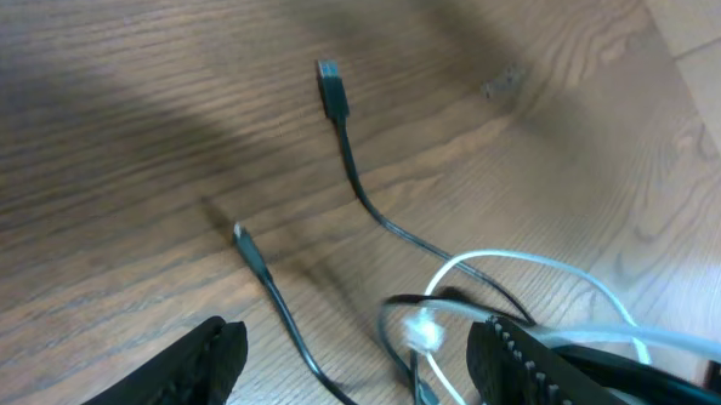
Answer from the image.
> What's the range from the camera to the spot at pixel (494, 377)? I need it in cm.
8.9
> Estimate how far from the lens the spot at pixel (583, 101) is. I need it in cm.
46.8
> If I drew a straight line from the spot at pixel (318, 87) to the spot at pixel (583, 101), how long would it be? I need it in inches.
14.1
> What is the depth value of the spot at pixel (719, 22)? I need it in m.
0.625
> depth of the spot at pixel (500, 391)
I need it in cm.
8.6
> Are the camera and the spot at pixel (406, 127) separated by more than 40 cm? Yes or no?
no
